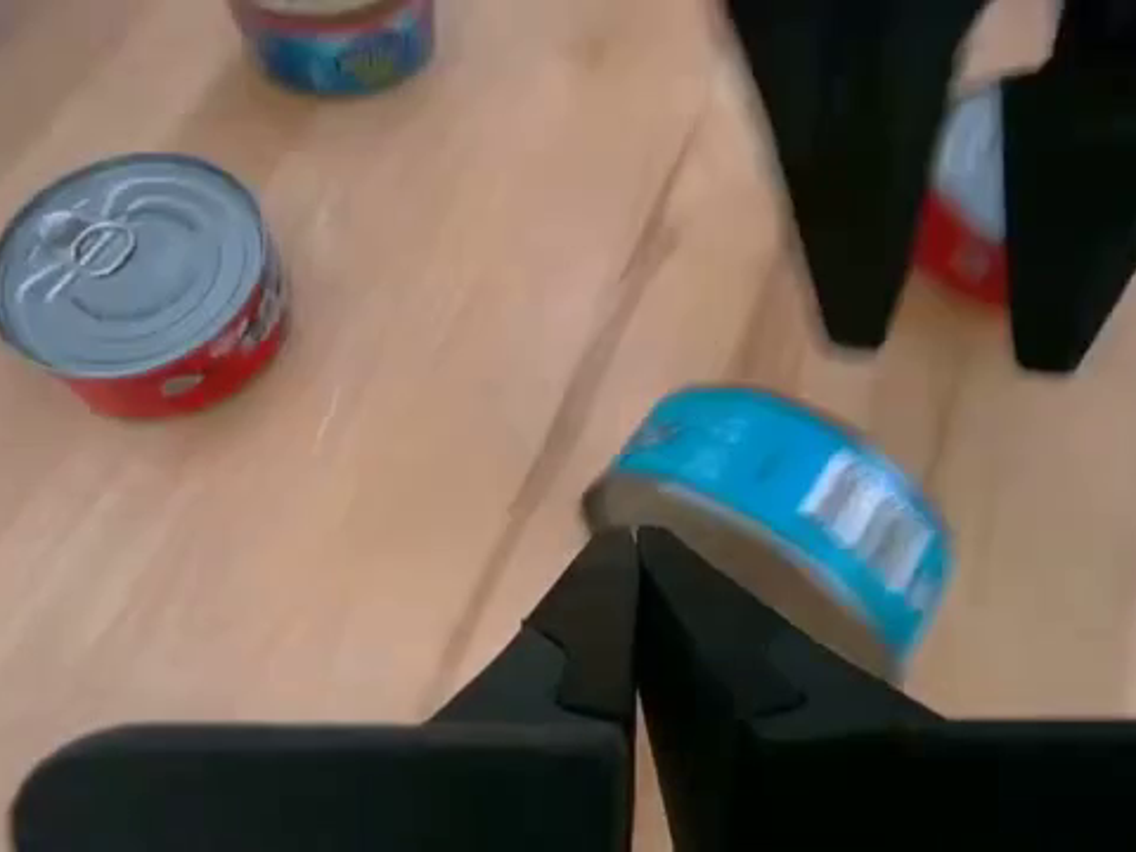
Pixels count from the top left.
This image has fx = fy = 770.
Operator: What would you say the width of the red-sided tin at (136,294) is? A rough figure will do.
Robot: 81 millimetres
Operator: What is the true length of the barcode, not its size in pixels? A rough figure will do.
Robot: 28 millimetres
